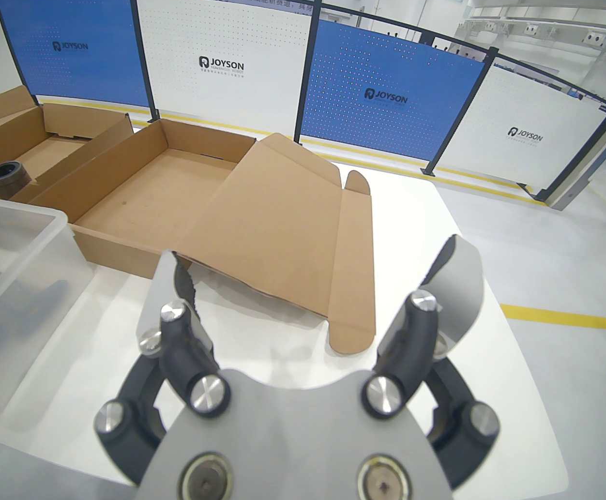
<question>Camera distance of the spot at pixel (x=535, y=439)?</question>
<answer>247 millimeters</answer>
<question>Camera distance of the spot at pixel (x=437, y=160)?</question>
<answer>2368 millimeters</answer>
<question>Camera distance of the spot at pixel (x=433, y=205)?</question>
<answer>523 millimeters</answer>
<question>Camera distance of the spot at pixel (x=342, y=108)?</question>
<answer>2109 millimeters</answer>
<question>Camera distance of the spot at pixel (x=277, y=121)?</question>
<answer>2245 millimeters</answer>
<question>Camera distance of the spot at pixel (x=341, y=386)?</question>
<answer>62 millimeters</answer>
